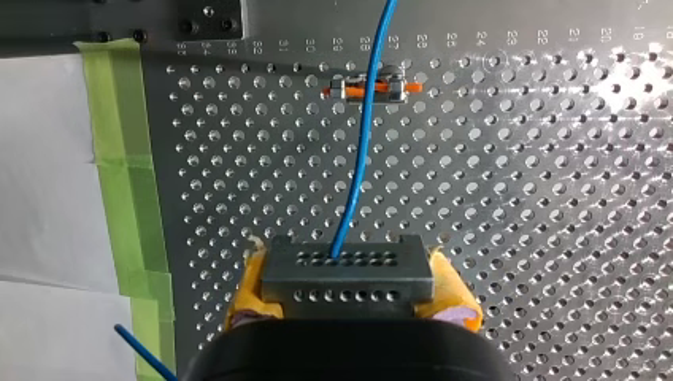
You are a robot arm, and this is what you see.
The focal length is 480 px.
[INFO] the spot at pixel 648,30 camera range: 12.3 in.
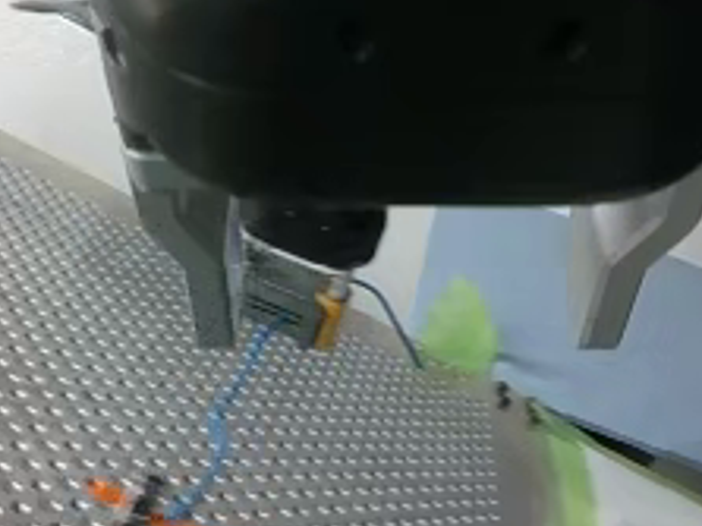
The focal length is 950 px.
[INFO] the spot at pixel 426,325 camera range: 35.5 in.
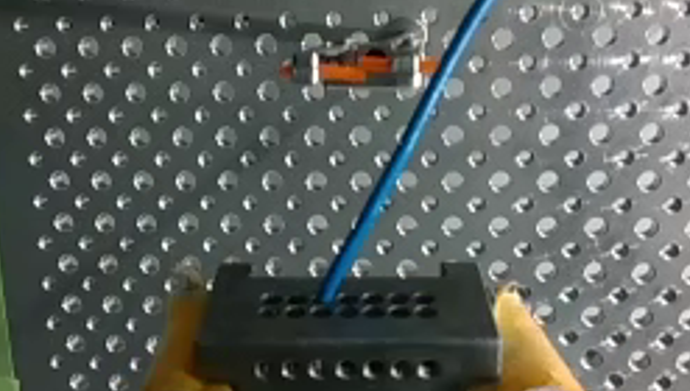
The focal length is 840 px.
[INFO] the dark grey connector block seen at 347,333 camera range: 4.5 in.
